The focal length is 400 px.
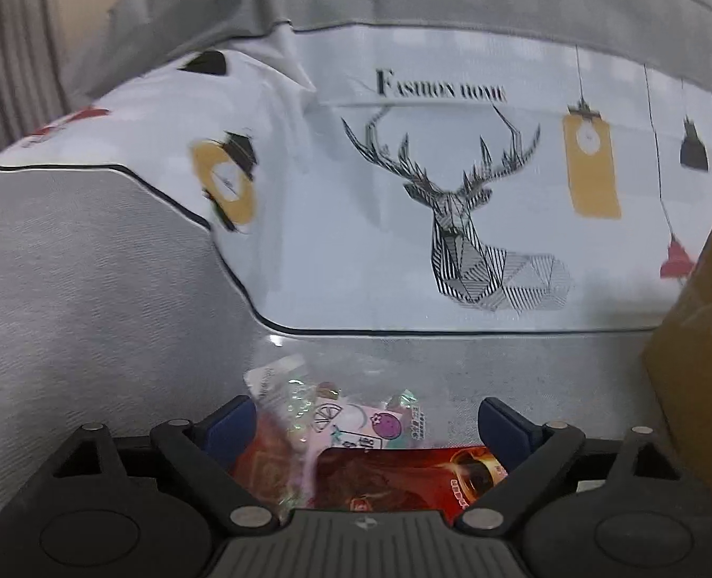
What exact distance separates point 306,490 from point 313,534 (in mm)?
107

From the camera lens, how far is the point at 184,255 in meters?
0.17

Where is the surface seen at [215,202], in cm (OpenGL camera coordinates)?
(-7.6, 4.8, -20.1)

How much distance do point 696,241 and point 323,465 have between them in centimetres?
44.8

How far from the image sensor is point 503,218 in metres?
0.33

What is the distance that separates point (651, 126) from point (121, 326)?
504 millimetres

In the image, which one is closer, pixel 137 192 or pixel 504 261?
pixel 137 192

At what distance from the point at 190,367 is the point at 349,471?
0.273 ft

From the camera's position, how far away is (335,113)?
34.8cm

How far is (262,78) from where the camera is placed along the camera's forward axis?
1.031ft

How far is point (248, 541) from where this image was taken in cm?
5.4

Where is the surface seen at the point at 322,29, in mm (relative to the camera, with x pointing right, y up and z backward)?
(-36, 258, -329)

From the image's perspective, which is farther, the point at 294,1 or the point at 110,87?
the point at 110,87

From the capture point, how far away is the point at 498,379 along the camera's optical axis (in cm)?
23.7

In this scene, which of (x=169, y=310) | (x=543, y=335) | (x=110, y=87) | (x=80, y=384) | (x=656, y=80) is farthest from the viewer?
(x=110, y=87)

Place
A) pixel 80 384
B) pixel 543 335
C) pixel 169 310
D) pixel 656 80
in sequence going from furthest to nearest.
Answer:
pixel 656 80 > pixel 543 335 > pixel 169 310 > pixel 80 384

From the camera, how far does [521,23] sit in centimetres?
31.5

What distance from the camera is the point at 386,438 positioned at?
0.611ft

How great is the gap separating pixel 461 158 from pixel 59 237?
0.32 meters

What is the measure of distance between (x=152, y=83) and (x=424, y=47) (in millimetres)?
251

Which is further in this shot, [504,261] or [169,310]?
[504,261]

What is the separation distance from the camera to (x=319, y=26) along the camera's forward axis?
1.077 ft

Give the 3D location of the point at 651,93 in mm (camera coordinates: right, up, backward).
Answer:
(337, 233, -317)
